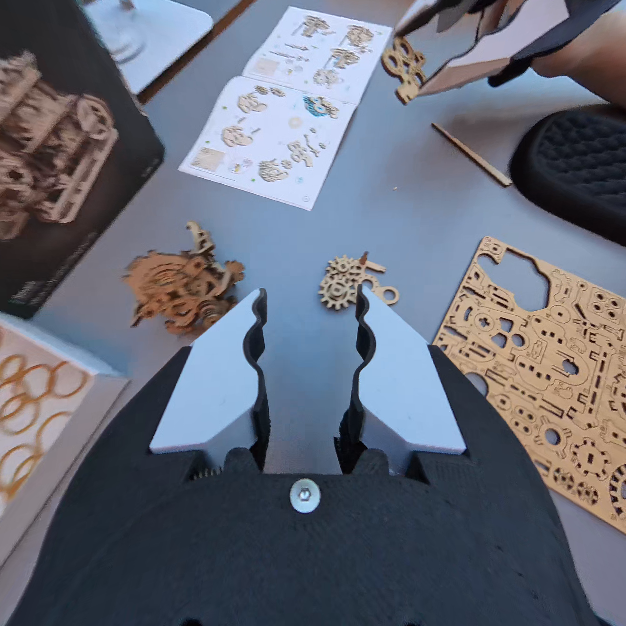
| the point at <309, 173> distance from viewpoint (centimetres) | 26.0 |
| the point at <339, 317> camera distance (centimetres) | 21.3 |
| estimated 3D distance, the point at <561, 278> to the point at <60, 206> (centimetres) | 40.3 |
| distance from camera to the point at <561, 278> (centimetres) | 22.0 |
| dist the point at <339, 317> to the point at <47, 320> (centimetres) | 23.5 |
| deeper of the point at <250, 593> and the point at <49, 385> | point at <49, 385> |
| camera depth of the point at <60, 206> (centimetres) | 19.8 |
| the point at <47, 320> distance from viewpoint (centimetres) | 21.1 |
